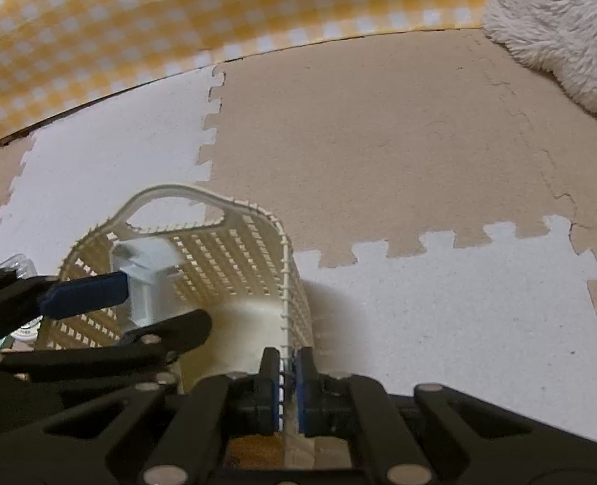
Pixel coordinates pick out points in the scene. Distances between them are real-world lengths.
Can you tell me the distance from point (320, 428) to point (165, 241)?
149 mm

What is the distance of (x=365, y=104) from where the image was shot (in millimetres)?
365

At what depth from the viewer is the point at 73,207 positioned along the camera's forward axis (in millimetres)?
381

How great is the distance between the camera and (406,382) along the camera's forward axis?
228 millimetres

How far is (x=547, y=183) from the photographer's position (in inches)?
10.98

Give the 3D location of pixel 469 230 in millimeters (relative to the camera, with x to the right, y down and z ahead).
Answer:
(119, -9, 273)

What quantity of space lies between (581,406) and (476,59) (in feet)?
1.116

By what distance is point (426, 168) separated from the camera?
31.0 cm

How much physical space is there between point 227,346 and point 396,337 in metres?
0.104

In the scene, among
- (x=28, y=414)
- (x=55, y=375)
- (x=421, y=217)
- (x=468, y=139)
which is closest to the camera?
(x=28, y=414)

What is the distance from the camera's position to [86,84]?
46.2cm

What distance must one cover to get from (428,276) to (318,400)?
18.8cm

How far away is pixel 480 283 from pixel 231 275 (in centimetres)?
15.7

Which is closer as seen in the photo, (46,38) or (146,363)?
(146,363)

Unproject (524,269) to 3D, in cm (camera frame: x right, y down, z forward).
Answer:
(15.0, 1.7, 24.8)

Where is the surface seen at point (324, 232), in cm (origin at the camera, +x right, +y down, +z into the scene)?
(1.8, -0.7, 29.8)

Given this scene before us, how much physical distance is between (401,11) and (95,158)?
1.251 ft

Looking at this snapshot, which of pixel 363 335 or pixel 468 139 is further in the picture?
pixel 468 139

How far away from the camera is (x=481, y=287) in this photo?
0.249m

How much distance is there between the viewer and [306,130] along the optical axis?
0.361m

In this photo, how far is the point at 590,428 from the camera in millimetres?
183

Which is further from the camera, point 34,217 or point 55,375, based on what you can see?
point 34,217

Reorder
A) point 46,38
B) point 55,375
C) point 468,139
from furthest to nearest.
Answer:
point 46,38 → point 468,139 → point 55,375
